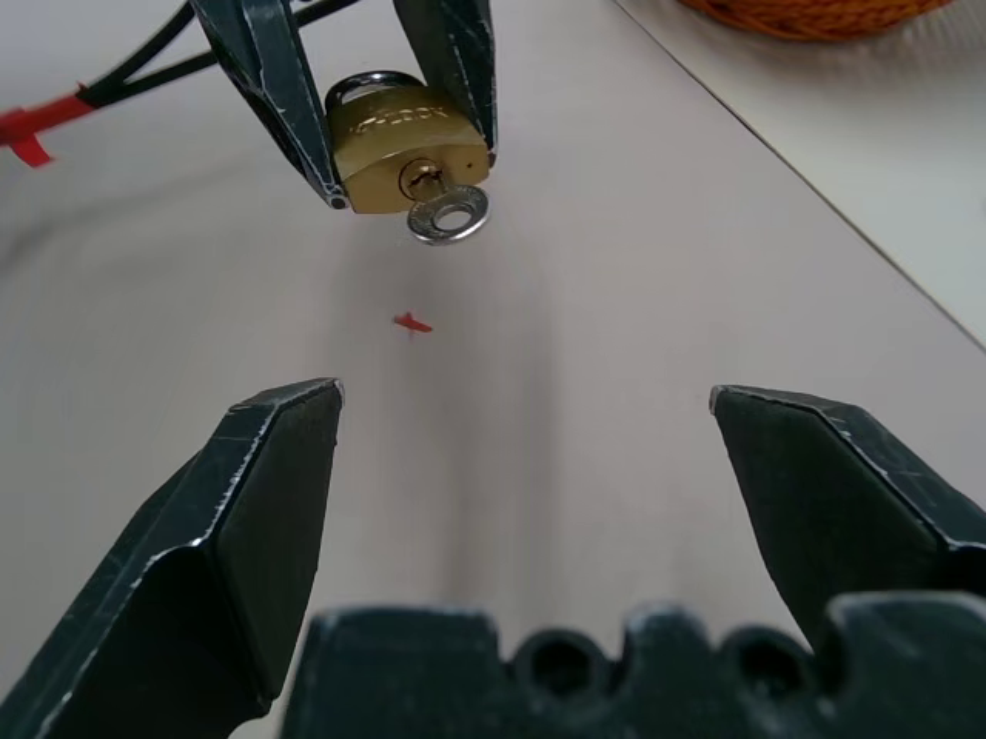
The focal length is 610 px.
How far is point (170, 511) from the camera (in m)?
0.060
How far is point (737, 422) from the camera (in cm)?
9.7
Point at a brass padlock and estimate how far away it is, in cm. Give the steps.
Location: (409, 153)
Edge pixels: (338, 168), (484, 143)
Apparent size = sqrt((484 - 338)^2 + (168 - 143)^2) = 148 px
Real size: about 3.1 cm
Distance = focal length * real size / apparent size = 610 * 3.1 / 148 = 12.8 cm
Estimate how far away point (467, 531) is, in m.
0.205
